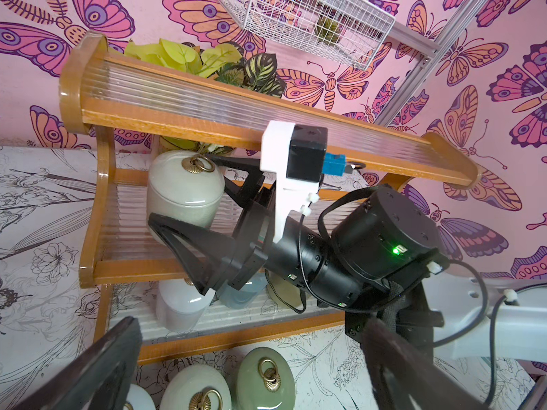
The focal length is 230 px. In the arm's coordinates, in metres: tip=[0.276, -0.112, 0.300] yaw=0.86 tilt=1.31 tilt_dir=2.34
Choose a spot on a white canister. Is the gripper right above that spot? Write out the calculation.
White canister: at (180, 305)
Where the gripper would land: below the picture
Gap right in the picture ≈ -0.025 m
Gap up in the picture ≈ 0.088 m
Picture right, in the arm's axes = (cos(yaw), sin(yaw)) = (cos(0.86), sin(0.86)) = (0.652, 0.758)
Picture up, in the arm's axes = (-sin(yaw), cos(yaw)) = (-0.758, 0.652)
Move = gap right · picture right + gap up · picture up = -0.025 · (0.652, 0.758) + 0.088 · (-0.758, 0.652) = (-0.083, 0.038) m
Target = tip + move = (0.276, -0.112) + (-0.083, 0.038) = (0.193, -0.074) m
Length of the move = √((-0.083)² + 0.038²) = 0.091 m
Lined up (within 0.02 m)? 0.091 ≥ 0.02, so no
